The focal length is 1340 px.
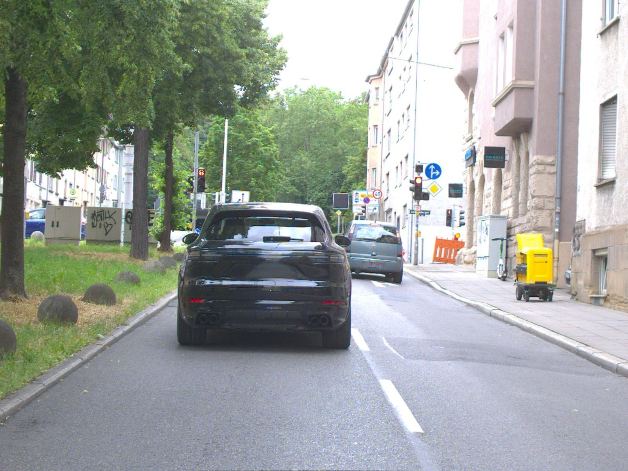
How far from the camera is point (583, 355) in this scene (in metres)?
18.0

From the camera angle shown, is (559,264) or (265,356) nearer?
(265,356)

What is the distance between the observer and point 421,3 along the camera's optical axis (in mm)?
73258

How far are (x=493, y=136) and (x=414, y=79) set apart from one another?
33106mm

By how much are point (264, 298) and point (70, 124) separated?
20133 millimetres

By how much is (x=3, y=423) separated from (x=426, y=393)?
4.18 metres

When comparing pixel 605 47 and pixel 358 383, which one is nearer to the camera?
pixel 358 383

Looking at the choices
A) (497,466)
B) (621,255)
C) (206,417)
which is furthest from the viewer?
(621,255)

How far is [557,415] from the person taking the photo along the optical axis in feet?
37.1

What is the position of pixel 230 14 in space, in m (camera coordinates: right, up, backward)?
(-1.90, 4.98, -30.55)

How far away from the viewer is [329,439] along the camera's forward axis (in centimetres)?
916

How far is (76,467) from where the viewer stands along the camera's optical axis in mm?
8015

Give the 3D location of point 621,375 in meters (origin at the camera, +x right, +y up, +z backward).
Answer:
(3.57, -1.61, -15.62)

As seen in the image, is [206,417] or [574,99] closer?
[206,417]

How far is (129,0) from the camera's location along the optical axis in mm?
16928

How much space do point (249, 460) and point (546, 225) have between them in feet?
89.3

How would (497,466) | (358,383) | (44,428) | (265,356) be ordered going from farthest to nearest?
(265,356) > (358,383) > (44,428) > (497,466)

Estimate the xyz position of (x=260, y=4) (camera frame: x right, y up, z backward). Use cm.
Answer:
(-141, 604, -3542)

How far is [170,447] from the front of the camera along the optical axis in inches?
342

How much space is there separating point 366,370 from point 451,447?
421 cm

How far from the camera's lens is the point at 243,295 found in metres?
14.3

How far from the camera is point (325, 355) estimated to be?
48.2 feet

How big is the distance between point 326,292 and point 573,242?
21.2 m
